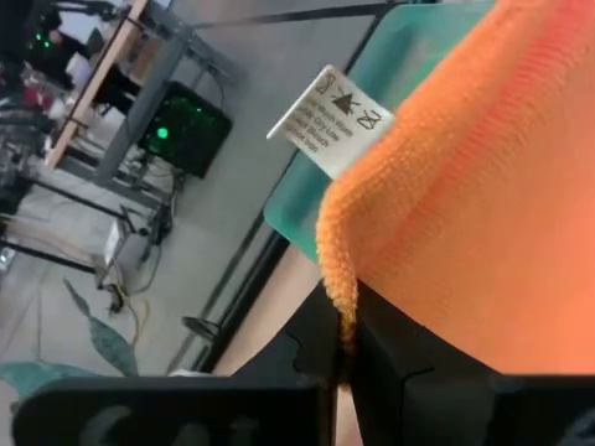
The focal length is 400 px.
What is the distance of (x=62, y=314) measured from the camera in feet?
10.794

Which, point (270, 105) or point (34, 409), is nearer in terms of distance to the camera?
point (34, 409)

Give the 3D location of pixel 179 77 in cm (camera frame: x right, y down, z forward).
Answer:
(-84.8, -104.1, 287.9)

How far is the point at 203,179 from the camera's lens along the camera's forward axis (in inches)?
108.81

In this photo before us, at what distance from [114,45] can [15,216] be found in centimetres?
139.8

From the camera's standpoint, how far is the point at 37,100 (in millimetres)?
2660

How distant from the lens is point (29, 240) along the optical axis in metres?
3.086

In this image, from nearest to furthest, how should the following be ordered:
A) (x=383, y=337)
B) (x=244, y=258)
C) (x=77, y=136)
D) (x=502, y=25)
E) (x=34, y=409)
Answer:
(x=34, y=409), (x=383, y=337), (x=502, y=25), (x=244, y=258), (x=77, y=136)

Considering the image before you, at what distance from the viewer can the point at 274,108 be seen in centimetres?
248.6

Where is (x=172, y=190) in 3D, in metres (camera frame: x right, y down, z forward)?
(-0.895, -0.234, 2.889)

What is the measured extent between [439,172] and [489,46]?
0.046 m

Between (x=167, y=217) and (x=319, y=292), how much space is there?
293.2 cm

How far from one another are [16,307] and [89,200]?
1747mm

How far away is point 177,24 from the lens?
106.27 inches

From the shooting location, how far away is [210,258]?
2357 mm

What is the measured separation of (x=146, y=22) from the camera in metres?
2.622

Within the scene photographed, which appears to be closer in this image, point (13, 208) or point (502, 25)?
point (502, 25)

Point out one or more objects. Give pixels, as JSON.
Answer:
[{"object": "white care label", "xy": [331, 120]}]
